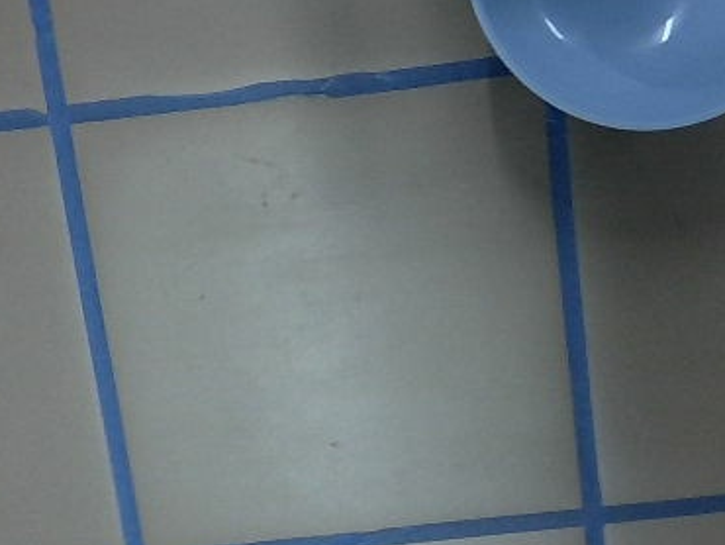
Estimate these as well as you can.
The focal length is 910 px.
1. Tell me how far into the scene the spot at (238, 99) sits, measured from the camera. (in mm)
440 mm
2. Tell me how far into the scene the spot at (490, 51) sits, measured from the camera. (in mm)
435 mm
3. Tell me how far into the scene the spot at (341, 430) sits, measured from the camera. (in mm)
471 mm
4. Tell me how far into the scene the spot at (279, 424) sits, measured from the camera. (in mm)
470 mm
5. Tell me how far into the scene the spot at (481, 491) sits, measured from the camera. (in mm)
477 mm
6. Tell me how far into the scene the spot at (533, 214) sits, measured from the camera. (in mm)
450 mm
